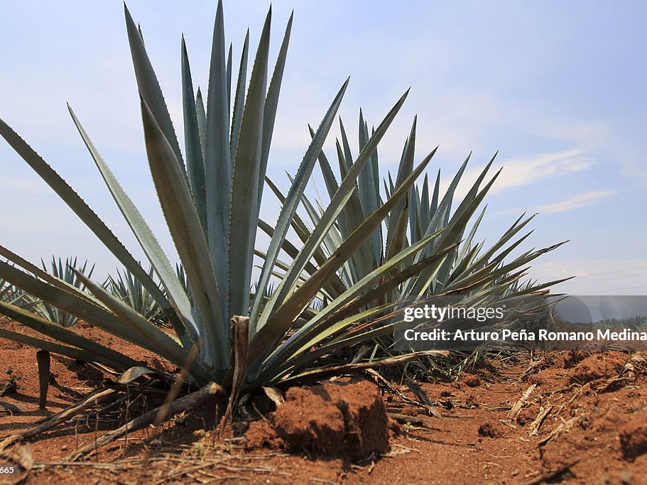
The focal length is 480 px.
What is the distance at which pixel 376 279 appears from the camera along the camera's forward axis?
2.09 m

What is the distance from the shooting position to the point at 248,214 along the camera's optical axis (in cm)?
194

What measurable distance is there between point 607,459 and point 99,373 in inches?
107

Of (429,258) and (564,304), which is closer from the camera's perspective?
(429,258)

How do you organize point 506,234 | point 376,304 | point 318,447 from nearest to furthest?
point 318,447
point 376,304
point 506,234

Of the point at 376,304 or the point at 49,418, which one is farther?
the point at 376,304

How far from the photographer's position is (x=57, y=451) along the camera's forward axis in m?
1.58

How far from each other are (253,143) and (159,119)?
448 millimetres

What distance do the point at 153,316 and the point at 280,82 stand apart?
13.8ft

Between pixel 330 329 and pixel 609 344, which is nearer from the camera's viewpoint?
pixel 330 329

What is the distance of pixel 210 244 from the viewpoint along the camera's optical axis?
206 cm

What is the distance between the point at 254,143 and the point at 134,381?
3.93 ft

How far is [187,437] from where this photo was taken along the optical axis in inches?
65.5

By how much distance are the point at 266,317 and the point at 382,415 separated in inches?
27.3

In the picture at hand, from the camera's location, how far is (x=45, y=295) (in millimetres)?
1718

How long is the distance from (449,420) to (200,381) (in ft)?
3.80

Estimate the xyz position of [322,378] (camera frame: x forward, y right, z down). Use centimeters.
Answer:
(211, 0, 60)

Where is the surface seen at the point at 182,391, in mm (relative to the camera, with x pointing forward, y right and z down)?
(2030, -603, 636)

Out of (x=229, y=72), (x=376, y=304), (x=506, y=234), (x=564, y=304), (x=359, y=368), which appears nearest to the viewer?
(x=359, y=368)

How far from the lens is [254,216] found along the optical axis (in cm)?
201

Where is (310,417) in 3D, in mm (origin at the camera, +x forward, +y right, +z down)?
(1507, -40, 553)

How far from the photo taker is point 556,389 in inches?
98.6

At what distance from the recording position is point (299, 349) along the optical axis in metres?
2.14
